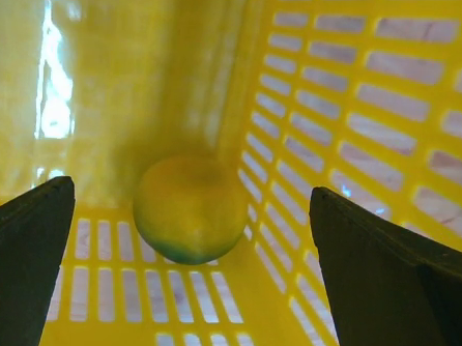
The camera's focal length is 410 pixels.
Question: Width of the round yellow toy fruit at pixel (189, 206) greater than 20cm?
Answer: No

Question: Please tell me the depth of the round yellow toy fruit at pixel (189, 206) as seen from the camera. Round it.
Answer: ~0.25m

